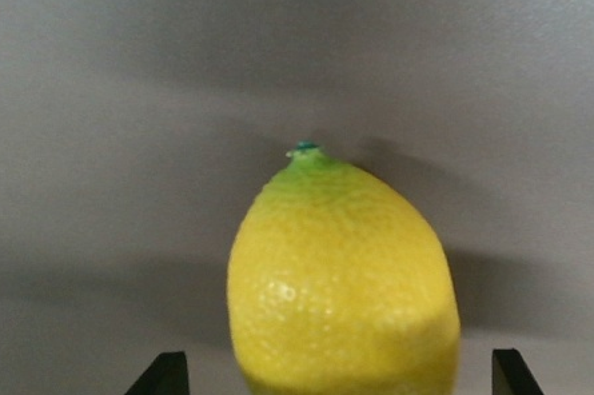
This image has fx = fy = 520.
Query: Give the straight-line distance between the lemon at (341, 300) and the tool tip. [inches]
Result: around 2.2 in
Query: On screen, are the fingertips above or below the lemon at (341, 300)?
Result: below
